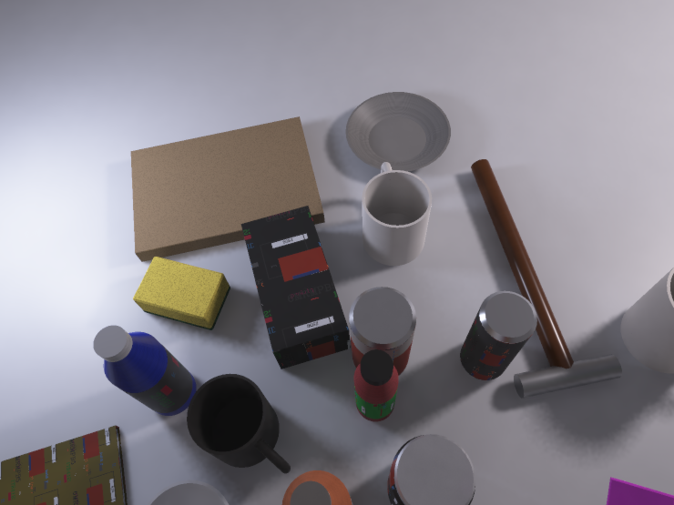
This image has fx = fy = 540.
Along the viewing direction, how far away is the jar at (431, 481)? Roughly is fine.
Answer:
457 mm
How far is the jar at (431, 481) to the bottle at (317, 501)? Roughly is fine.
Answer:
112 mm
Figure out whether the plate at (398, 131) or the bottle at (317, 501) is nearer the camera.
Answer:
the bottle
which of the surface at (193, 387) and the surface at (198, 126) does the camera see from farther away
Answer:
the surface at (198, 126)
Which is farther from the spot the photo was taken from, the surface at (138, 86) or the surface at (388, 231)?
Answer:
the surface at (138, 86)
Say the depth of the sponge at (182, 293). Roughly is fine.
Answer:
642 mm
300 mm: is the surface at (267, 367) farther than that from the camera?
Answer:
yep
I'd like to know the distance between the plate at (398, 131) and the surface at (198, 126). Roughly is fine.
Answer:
304 mm
